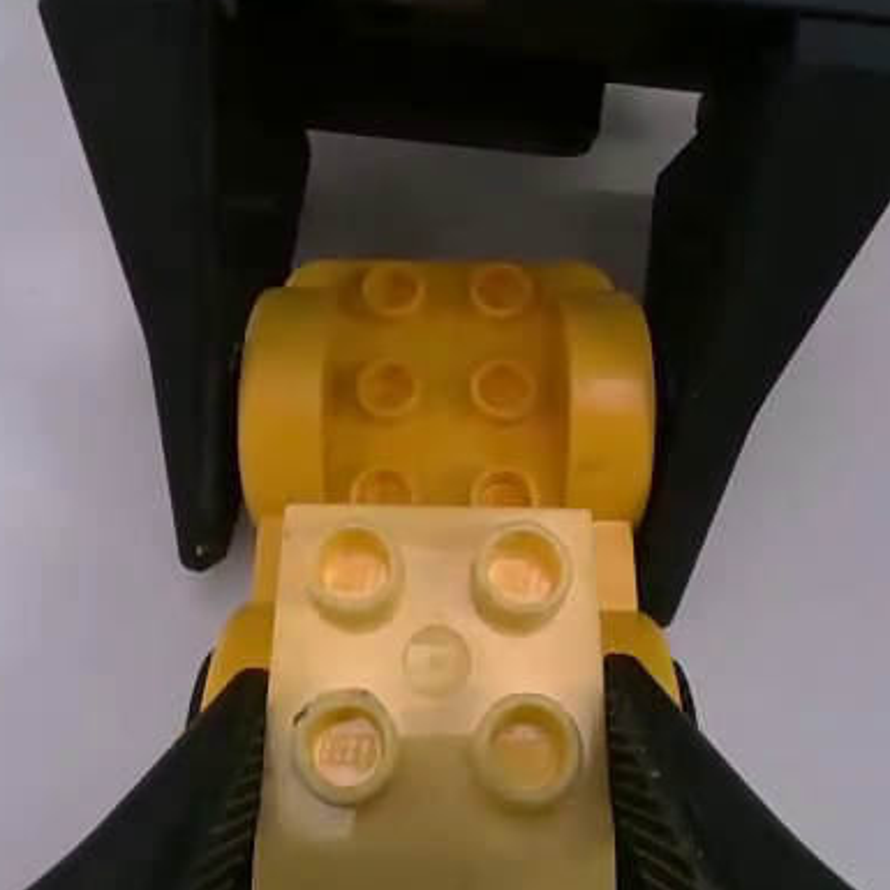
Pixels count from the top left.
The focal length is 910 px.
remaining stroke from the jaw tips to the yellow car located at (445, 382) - 2 inches.
